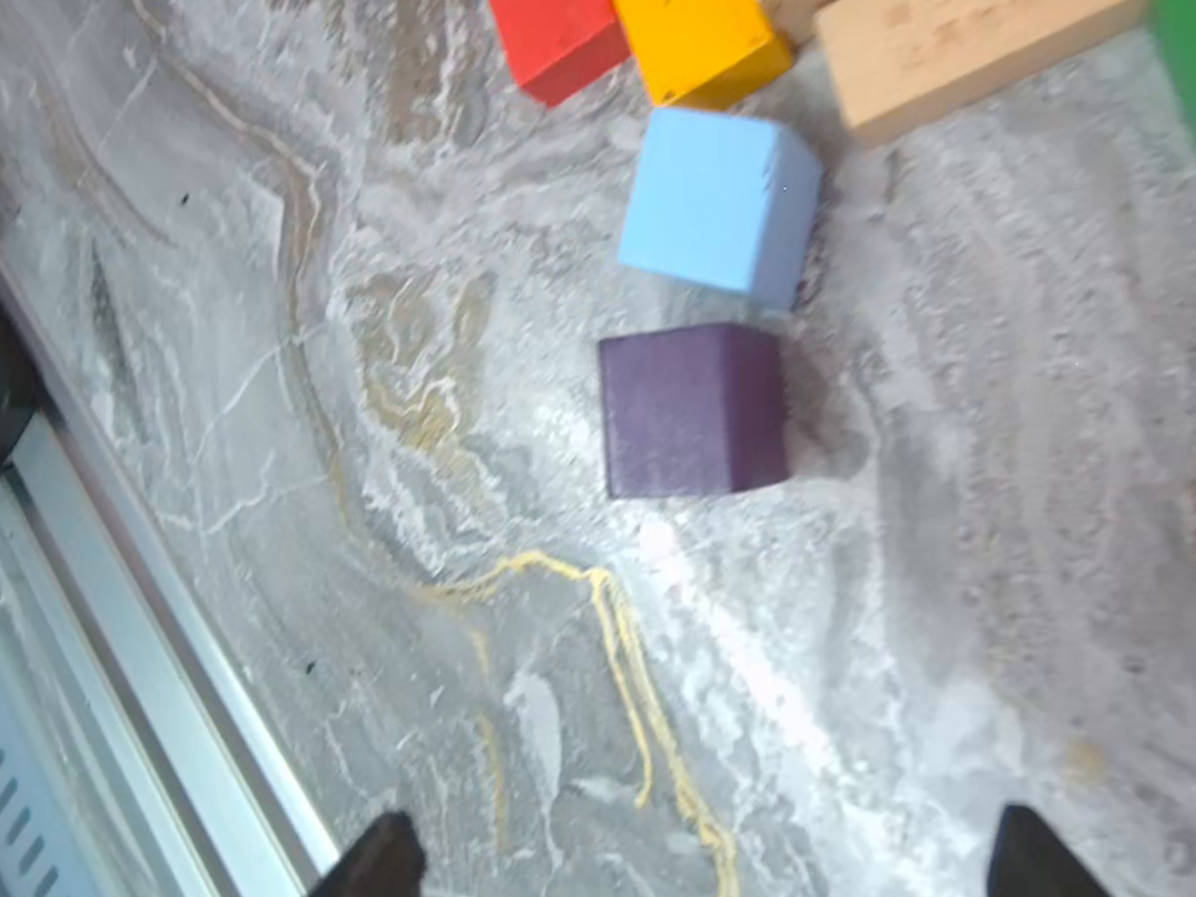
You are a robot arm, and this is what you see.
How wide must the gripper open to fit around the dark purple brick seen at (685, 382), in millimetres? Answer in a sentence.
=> The dark purple brick seen at (685, 382) has a width of 37mm.
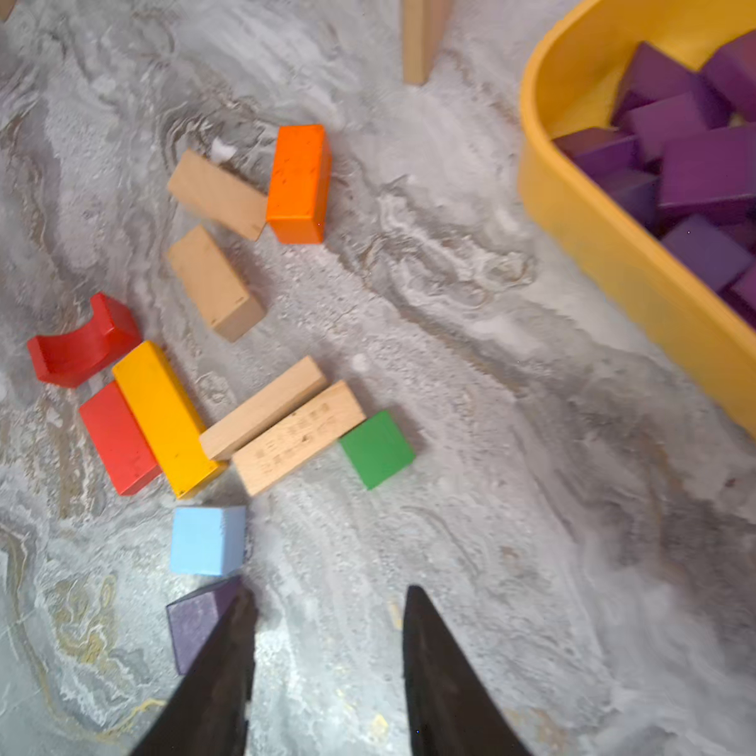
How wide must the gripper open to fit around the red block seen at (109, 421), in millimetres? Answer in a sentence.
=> The red block seen at (109, 421) has a width of 29mm.
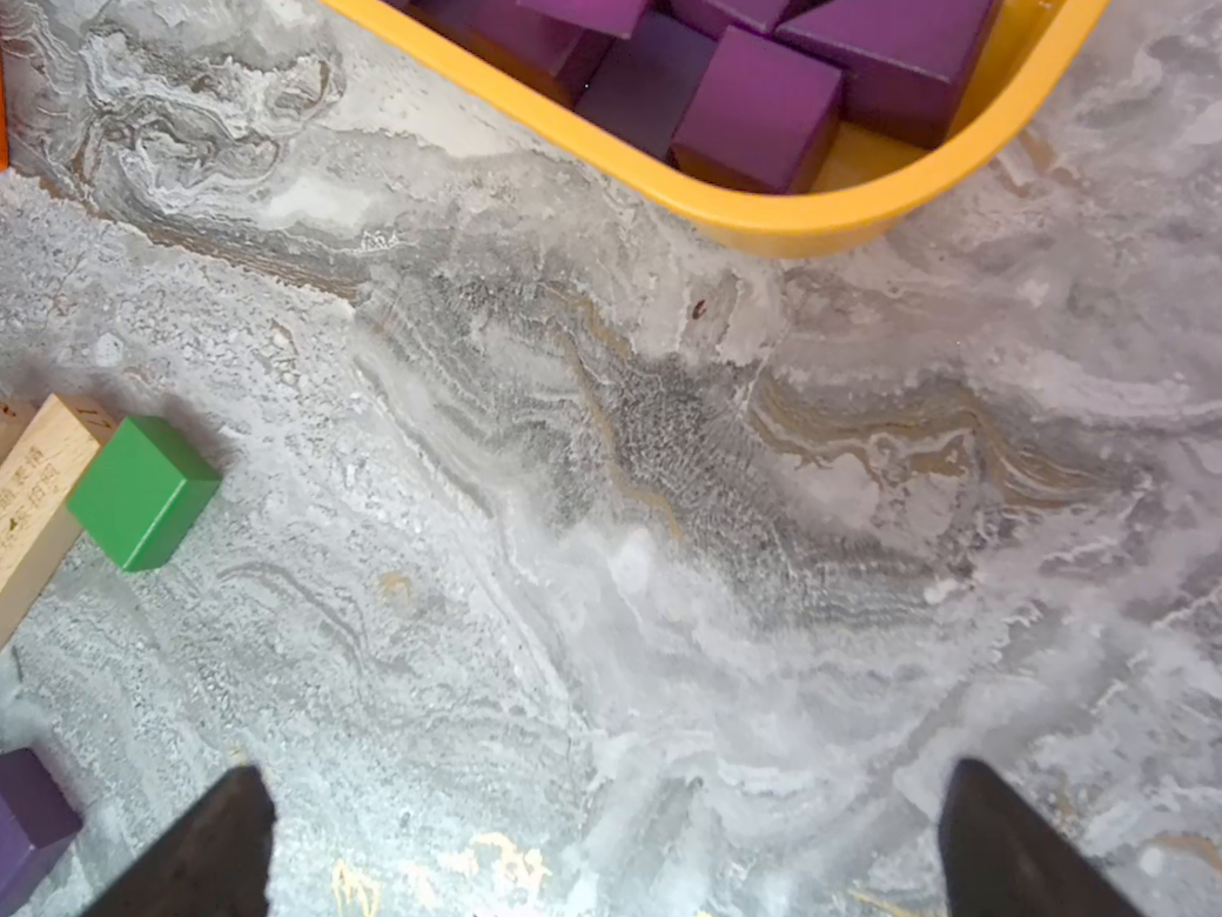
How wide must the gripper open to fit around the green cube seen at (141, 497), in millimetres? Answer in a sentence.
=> The green cube seen at (141, 497) has a width of 33mm.
